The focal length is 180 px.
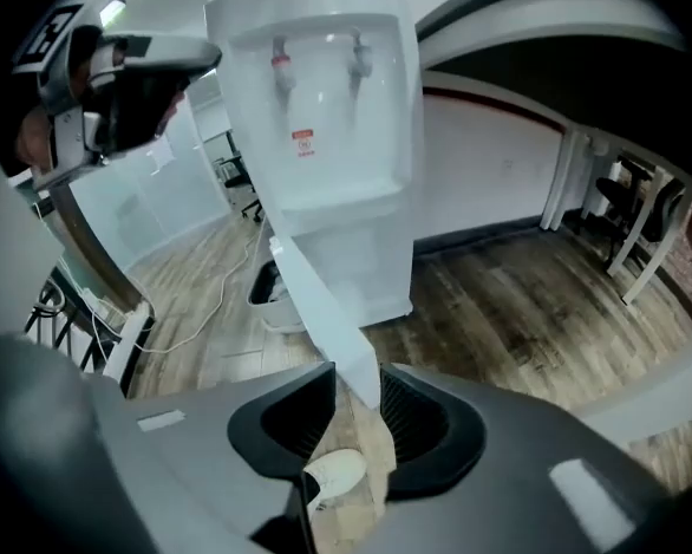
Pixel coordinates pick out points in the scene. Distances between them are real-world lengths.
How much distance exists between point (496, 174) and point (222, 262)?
68.67 inches

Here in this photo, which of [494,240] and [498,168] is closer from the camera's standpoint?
[498,168]

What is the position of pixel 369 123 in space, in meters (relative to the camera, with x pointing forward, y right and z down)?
(0.237, 0.035, -0.254)

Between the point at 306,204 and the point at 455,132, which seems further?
the point at 455,132

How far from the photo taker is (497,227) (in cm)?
74.7

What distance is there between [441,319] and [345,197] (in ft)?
1.698

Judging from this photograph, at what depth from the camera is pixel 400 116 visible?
8.81 inches

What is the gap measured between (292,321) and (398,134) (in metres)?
0.572

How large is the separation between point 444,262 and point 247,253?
1279 mm

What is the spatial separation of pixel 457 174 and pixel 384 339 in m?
0.678

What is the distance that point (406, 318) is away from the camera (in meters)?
0.599

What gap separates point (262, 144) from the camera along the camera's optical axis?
23.3 cm

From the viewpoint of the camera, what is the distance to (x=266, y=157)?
0.248 meters

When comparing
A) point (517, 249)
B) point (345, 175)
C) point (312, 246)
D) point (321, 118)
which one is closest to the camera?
point (321, 118)

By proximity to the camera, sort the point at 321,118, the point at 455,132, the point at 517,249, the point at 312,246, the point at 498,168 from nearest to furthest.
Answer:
the point at 321,118, the point at 312,246, the point at 455,132, the point at 498,168, the point at 517,249

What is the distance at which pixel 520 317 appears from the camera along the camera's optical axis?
47.0 centimetres

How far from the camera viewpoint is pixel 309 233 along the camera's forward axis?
0.320 meters

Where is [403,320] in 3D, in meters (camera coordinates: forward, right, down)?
(0.596, 0.199, 0.154)

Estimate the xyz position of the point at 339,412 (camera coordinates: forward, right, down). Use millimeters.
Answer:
(433, -23, 379)

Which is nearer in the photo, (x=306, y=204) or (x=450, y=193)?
(x=306, y=204)

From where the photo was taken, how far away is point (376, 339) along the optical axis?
569 millimetres

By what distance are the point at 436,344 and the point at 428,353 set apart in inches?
1.68

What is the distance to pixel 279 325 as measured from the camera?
56.8 centimetres
